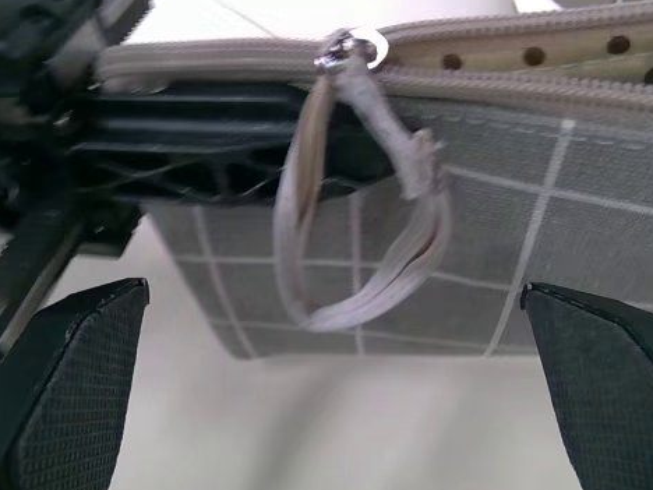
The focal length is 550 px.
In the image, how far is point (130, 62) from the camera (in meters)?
0.105

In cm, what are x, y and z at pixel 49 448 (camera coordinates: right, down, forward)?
(-3.2, 2.3, 6.0)

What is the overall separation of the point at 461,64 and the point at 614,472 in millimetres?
69

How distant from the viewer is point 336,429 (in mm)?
197

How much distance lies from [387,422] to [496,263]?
3.52 inches

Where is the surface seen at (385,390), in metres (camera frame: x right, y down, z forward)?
(0.022, 0.054, 0.207)

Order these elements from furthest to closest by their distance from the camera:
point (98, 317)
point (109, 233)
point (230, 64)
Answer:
point (109, 233)
point (230, 64)
point (98, 317)

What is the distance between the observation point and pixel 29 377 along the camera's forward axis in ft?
0.202

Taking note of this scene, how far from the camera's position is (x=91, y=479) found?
7.1 centimetres

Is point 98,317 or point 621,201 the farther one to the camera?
point 621,201

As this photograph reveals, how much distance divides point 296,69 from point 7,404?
0.071 m

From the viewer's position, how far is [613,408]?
7.8cm

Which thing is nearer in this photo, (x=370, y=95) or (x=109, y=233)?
(x=370, y=95)

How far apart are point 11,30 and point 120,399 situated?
0.240 ft

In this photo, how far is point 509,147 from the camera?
108mm

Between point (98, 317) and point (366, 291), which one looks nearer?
point (98, 317)

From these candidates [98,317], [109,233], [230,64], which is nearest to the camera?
[98,317]

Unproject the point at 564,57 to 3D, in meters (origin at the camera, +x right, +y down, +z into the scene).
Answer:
(0.042, -0.033, 0.101)

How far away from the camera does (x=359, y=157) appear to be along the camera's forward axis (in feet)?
0.351

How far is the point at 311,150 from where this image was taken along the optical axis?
0.315 feet

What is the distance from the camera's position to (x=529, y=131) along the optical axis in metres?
0.105

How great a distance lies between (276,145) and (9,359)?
5.8 cm

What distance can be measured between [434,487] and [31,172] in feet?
0.515
